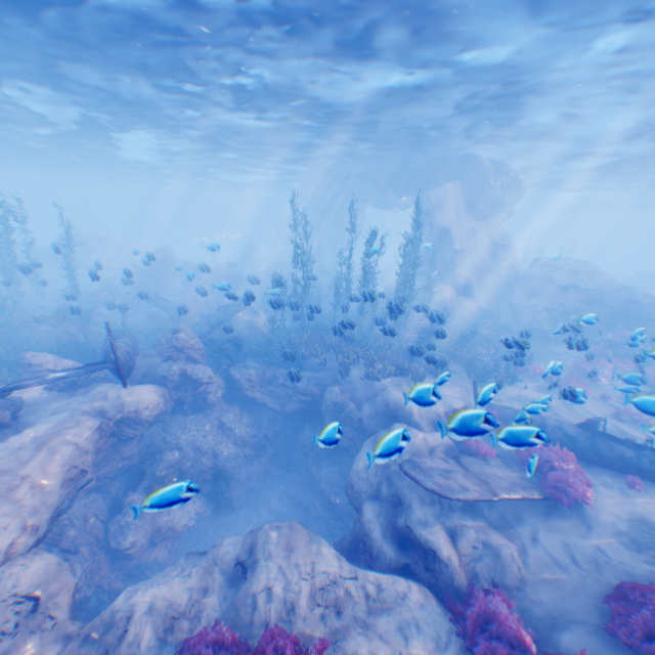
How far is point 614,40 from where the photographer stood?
10492mm

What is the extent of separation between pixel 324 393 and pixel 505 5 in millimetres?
13655

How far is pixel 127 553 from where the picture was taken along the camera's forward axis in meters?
9.66

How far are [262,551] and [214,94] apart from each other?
63.9 ft

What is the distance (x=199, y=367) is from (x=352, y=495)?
7.18m

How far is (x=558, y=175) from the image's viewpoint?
29.7m

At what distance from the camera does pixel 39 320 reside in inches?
544

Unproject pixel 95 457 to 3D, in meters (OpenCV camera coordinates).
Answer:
(-6.43, 3.62, 9.08)

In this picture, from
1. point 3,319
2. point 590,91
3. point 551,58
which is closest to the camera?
point 551,58

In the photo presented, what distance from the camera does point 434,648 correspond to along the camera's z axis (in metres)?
5.49

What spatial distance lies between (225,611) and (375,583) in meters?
3.00

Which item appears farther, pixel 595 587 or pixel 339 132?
pixel 339 132

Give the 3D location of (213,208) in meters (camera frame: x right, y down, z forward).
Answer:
(-24.13, -25.21, 69.25)

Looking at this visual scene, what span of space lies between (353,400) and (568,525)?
25.8 ft

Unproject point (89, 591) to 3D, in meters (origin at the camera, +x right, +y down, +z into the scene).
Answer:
(-6.12, 6.78, 8.43)

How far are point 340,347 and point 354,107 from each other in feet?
41.1

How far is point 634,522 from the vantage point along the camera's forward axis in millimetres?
7219

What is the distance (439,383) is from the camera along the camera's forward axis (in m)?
6.24

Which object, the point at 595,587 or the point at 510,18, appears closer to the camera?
the point at 595,587

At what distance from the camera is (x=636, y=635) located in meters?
4.97

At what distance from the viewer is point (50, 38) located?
12.3 meters

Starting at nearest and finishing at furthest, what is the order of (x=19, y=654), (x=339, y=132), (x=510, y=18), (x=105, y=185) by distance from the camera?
(x=19, y=654), (x=510, y=18), (x=339, y=132), (x=105, y=185)
